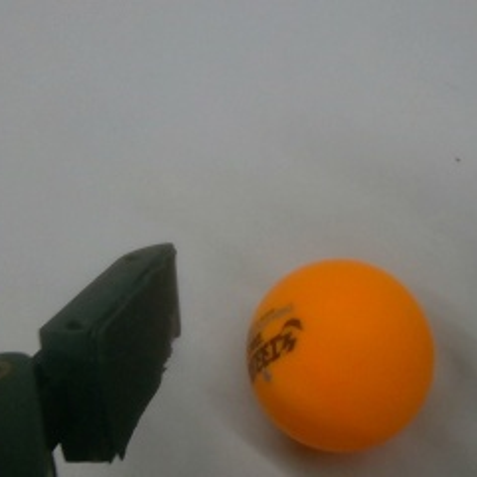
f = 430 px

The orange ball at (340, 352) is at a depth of 3.2 inches.
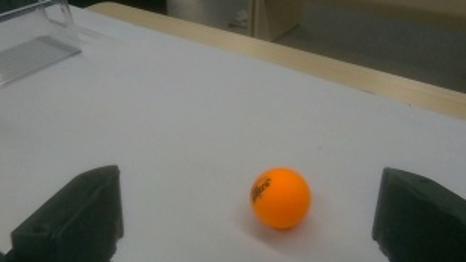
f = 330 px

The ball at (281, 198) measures 1.5 inches across.
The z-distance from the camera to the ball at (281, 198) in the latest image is 8.3 inches.
